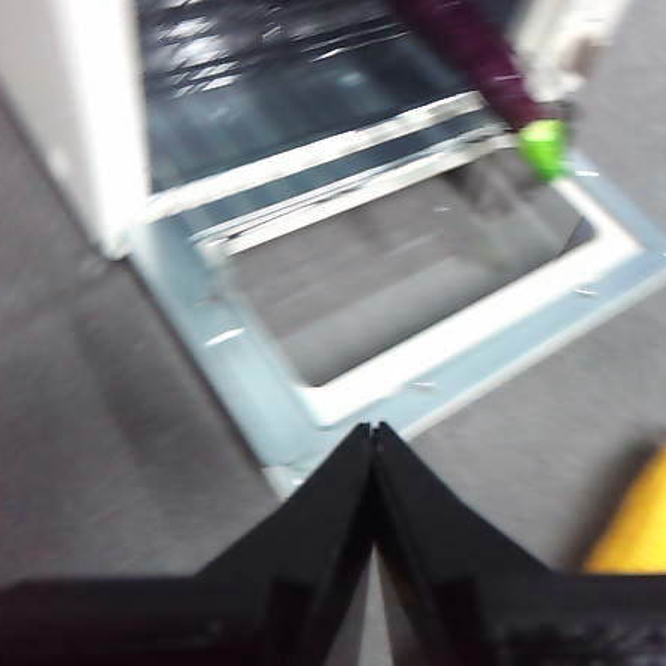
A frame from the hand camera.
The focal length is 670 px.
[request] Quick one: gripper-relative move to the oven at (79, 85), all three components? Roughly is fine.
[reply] Left by 112 mm, up by 60 mm, forward by 166 mm.
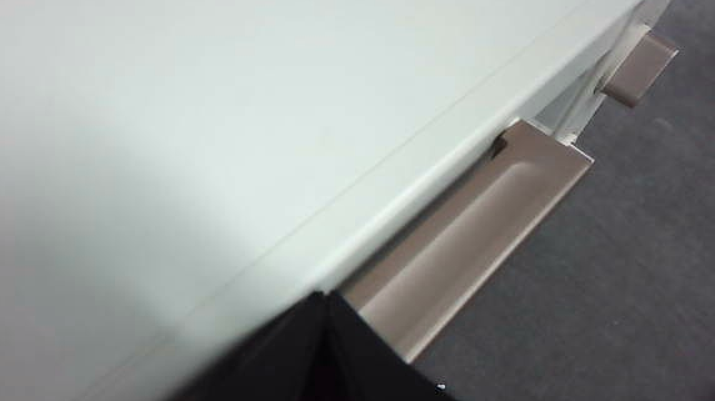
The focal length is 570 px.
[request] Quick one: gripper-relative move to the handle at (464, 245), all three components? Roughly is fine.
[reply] Right by 37 mm, up by 4 mm, forward by 36 mm.
